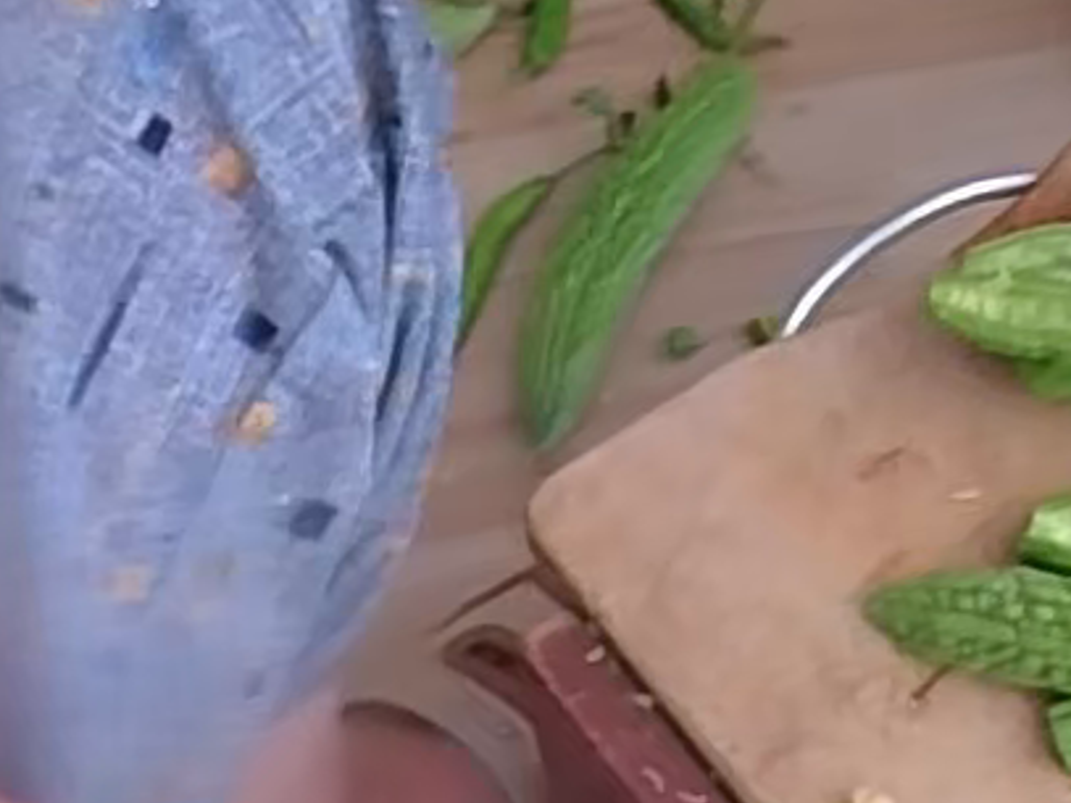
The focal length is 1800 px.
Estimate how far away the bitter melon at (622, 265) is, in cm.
82.4
